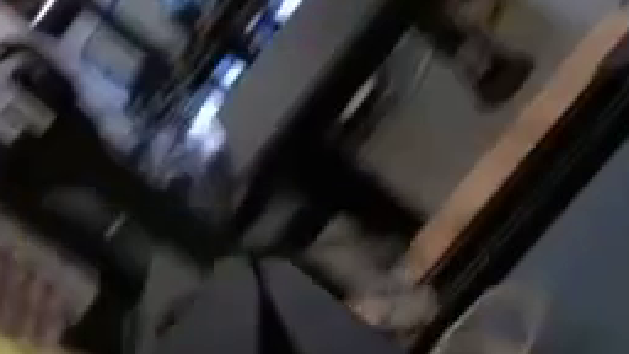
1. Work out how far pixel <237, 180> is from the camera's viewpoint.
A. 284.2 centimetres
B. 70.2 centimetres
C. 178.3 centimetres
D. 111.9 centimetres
D
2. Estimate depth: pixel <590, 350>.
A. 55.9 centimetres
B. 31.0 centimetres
A
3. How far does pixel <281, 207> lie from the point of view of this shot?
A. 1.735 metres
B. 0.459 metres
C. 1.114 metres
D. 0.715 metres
C
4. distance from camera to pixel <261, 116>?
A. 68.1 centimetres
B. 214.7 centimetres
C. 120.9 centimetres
C
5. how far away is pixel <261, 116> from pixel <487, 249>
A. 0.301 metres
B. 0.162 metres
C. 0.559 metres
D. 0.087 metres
C
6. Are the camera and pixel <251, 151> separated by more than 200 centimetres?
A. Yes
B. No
B
